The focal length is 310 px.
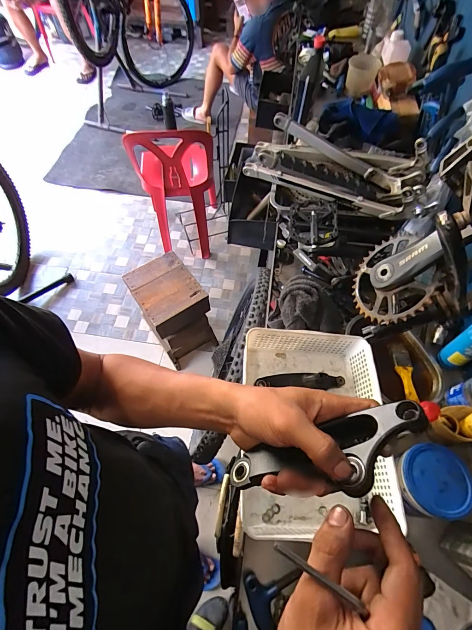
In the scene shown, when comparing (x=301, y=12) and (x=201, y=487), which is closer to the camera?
(x=201, y=487)

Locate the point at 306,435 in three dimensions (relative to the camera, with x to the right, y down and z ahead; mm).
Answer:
(56, 96, 245)

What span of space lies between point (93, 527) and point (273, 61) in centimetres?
242.8

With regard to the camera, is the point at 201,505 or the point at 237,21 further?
the point at 237,21

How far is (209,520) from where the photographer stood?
1227 millimetres

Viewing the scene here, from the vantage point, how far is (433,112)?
0.791 metres

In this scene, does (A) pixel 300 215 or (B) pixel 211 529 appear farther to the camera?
(B) pixel 211 529

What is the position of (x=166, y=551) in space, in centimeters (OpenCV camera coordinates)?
(-8.3, 28.3, 36.9)

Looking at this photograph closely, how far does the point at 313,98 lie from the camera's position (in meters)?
0.929

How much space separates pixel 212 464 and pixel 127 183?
1875 mm

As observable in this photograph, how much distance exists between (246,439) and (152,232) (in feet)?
6.071

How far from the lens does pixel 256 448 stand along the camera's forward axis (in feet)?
0.985

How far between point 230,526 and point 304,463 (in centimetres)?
61.3

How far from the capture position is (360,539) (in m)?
0.244

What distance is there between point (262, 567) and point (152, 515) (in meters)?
0.241

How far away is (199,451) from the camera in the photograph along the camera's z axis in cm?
90.2

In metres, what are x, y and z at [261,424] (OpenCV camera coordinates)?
(0.023, 0.096, 0.271)

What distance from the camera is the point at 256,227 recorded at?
1.049 m

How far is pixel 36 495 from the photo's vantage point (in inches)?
8.23

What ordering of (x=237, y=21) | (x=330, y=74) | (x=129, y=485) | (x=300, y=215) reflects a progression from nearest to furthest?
(x=129, y=485) < (x=300, y=215) < (x=330, y=74) < (x=237, y=21)

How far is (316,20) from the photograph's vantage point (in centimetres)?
140.8

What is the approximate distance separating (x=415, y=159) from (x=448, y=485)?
0.699 m

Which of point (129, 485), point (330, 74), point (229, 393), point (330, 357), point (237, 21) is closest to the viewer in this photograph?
point (229, 393)
